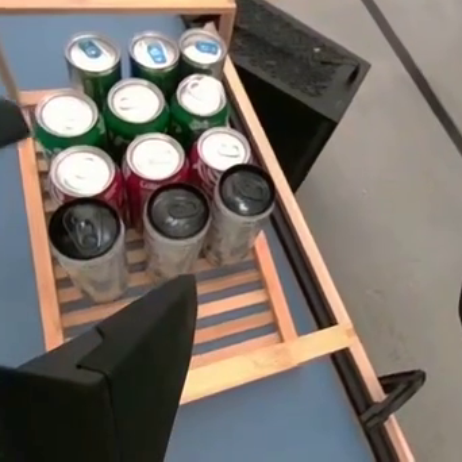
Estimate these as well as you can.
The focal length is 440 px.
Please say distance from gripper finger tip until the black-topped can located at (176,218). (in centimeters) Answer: 28.8
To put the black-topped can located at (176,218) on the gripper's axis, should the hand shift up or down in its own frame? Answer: down
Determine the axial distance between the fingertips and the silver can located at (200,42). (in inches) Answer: 16.9
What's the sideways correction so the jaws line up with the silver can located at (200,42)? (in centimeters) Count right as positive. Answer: -11.1
